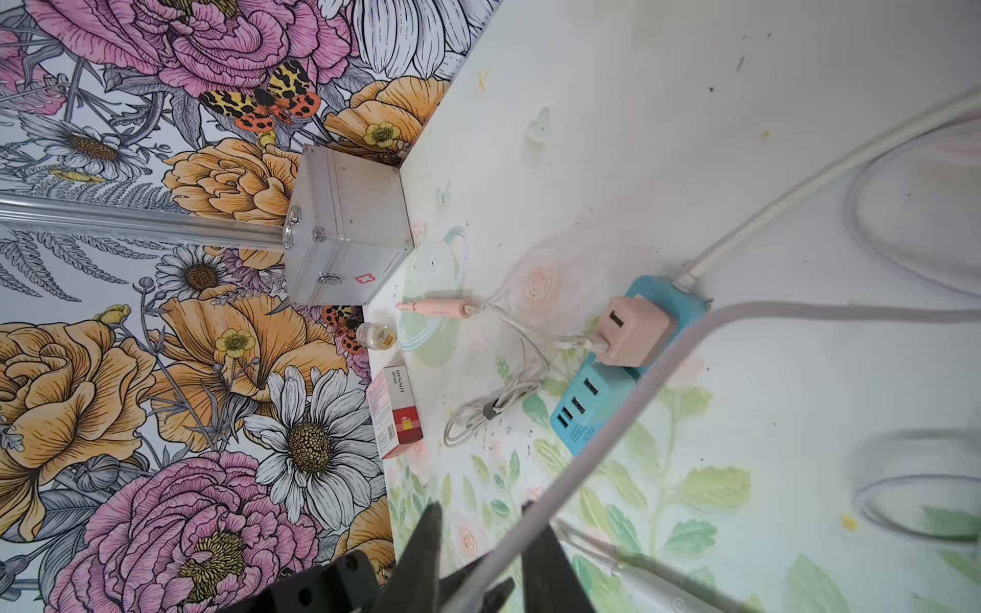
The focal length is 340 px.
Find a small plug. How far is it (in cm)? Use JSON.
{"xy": [638, 326], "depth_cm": 22.0}
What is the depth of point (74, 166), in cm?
53.7
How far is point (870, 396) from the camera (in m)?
0.19
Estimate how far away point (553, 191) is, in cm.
36.4
